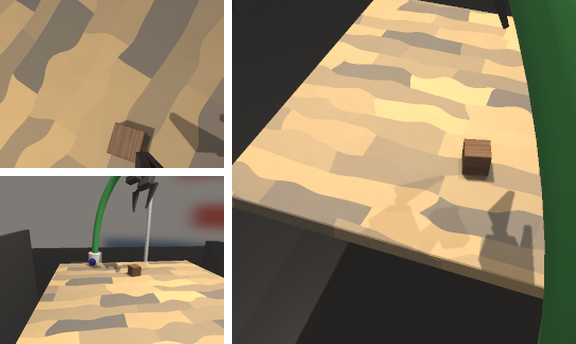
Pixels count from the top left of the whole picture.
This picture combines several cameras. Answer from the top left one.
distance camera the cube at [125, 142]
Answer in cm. It's roughly 34.2 cm from the lens.
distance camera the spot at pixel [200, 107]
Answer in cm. It's roughly 38.2 cm from the lens.
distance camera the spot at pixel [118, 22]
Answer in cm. It's roughly 43.2 cm from the lens.
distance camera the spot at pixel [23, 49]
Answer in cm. It's roughly 44.6 cm from the lens.
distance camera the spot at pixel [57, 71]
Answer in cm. It's roughly 42.7 cm from the lens.
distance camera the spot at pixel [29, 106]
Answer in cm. It's roughly 42.0 cm from the lens.
